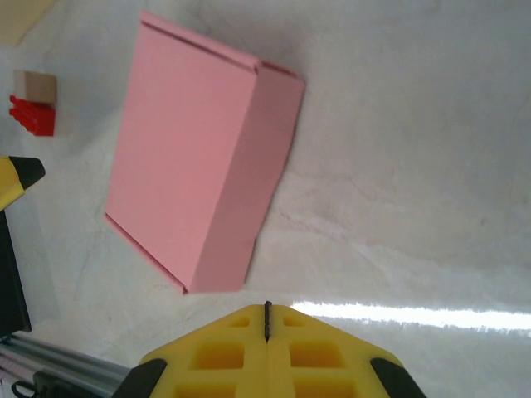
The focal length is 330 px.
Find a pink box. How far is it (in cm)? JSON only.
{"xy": [211, 111], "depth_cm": 18.0}
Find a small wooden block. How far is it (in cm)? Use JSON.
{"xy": [34, 87], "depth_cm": 34.5}
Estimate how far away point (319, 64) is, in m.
0.184
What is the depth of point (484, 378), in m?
0.157
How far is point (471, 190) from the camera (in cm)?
15.0
